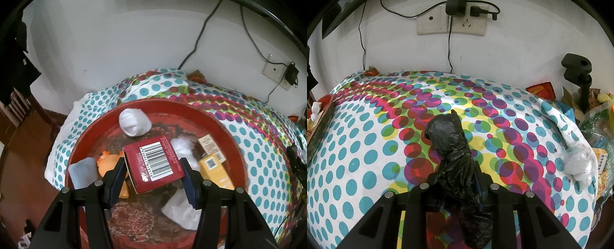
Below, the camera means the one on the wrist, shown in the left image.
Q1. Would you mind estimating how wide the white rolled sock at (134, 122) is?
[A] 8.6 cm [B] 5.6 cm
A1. [B]

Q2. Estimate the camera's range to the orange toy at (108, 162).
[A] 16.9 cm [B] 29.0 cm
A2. [A]

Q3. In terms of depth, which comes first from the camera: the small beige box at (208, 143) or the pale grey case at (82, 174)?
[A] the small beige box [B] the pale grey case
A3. [B]

